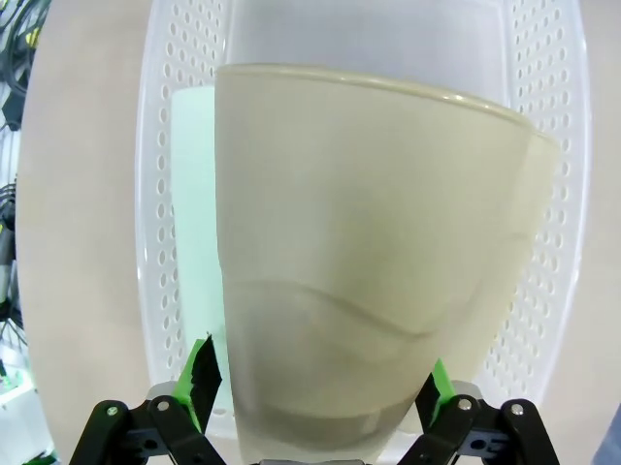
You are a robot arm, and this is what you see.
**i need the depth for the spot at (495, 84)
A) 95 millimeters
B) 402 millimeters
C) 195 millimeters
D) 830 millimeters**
C)

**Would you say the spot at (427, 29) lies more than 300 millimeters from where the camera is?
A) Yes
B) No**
B)

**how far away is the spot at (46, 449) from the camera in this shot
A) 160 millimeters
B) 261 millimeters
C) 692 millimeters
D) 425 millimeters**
D)

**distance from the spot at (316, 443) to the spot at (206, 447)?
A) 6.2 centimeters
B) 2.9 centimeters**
A)

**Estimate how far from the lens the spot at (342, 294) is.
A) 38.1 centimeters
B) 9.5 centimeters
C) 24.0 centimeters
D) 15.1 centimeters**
B)

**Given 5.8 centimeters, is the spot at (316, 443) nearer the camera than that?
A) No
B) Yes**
A)

